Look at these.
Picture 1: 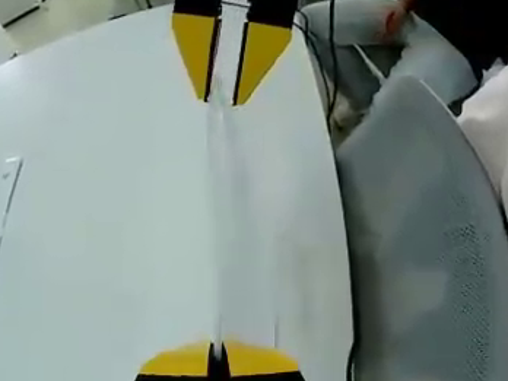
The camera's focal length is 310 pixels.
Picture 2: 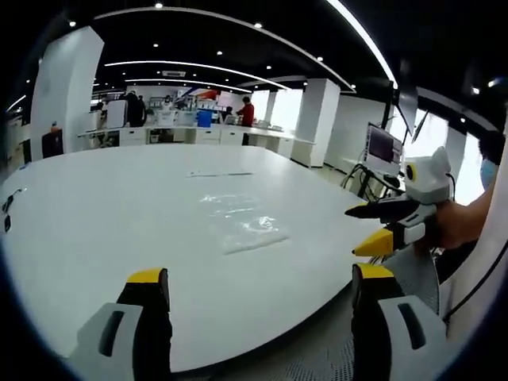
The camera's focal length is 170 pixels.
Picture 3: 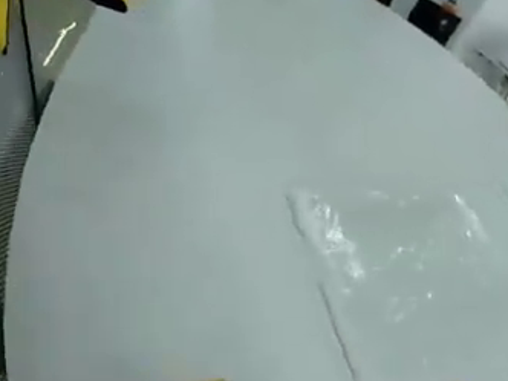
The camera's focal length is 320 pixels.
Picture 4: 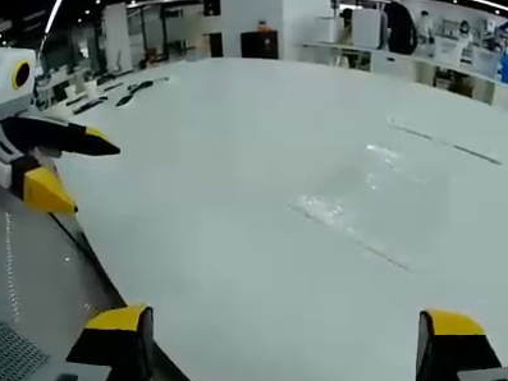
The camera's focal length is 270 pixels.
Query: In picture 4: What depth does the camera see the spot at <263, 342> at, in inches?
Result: The depth of the spot at <263, 342> is 7.5 in.
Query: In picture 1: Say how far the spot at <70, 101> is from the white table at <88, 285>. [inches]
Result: The white table at <88, 285> lies at a distance from the spot at <70, 101> of about 15.7 in.
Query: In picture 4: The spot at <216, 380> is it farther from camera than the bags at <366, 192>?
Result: no
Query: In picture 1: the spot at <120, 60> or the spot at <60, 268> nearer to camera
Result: Checking the spot at <120, 60> against the spot at <60, 268>, the one with less depth is the spot at <60, 268>.
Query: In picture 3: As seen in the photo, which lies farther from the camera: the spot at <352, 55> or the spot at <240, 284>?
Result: Between the spot at <352, 55> and the spot at <240, 284>, the more distant from the lens is the spot at <352, 55>.
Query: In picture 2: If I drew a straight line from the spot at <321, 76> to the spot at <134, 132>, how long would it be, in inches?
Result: The real-world distance between the spot at <321, 76> and the spot at <134, 132> is approximately 186.4 in.
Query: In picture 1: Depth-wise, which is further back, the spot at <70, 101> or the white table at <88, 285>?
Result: Of the spot at <70, 101> and the white table at <88, 285>, the more remote from the camera is the spot at <70, 101>.
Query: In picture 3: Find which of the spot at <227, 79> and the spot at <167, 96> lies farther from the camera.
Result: Between the spot at <227, 79> and the spot at <167, 96>, the greater distance from the camera belongs to the spot at <227, 79>.
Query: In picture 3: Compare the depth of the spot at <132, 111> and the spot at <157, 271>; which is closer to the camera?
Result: The nearer to the camera, of the spot at <132, 111> and the spot at <157, 271>, is the spot at <157, 271>.
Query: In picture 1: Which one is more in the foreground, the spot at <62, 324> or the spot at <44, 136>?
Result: Out of the spot at <62, 324> and the spot at <44, 136>, closest to the camera is the spot at <62, 324>.
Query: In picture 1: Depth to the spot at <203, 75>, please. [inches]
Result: The z-distance from the camera to the spot at <203, 75> is 5.9 in.
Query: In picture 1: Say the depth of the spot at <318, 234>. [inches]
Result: The camera's distance to the spot at <318, 234> comes out to 14.8 in.
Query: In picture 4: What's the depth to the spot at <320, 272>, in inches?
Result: The range from the camera to the spot at <320, 272> is 9.6 in.
